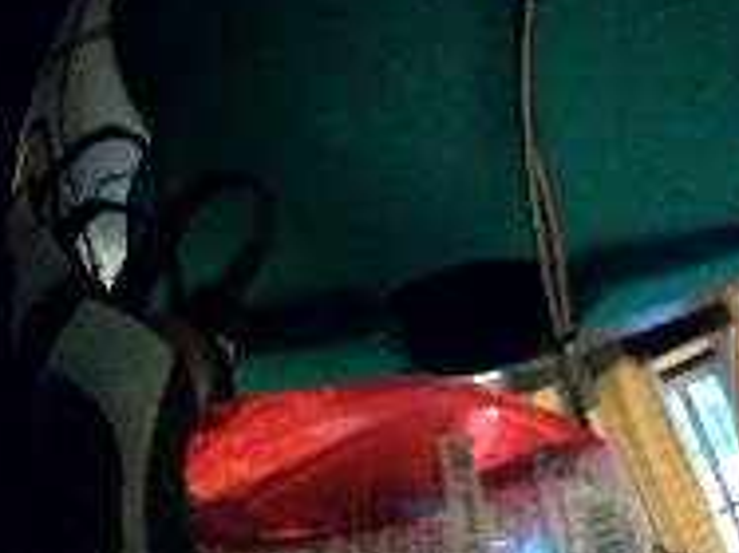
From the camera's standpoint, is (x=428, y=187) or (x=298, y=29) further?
(x=428, y=187)

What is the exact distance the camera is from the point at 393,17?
0.210ft

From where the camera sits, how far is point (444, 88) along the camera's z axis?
78 millimetres

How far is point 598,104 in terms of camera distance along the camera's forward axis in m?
0.071

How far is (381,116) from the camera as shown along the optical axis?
8.8 cm

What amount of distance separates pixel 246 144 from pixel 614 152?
0.140 meters

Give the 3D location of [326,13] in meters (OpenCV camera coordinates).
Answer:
(-0.019, -0.068, 0.065)

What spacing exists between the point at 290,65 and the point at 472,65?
5.4 centimetres

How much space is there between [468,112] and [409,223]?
0.052 meters

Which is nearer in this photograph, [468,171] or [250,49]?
[250,49]

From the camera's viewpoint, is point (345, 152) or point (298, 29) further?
point (345, 152)

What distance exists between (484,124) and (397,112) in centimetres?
2.9

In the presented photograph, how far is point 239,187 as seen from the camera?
0.375ft

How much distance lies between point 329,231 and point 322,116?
0.163 feet

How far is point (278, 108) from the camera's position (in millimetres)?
89

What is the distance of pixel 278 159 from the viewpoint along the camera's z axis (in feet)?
0.341

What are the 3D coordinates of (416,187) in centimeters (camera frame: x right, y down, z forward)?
(1.7, -3.3, 11.0)

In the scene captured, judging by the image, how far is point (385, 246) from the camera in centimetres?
13.5

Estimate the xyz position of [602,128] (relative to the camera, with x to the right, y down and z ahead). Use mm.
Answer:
(82, -56, 78)

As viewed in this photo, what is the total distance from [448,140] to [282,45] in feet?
0.199

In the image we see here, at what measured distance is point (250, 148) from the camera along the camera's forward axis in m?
0.101
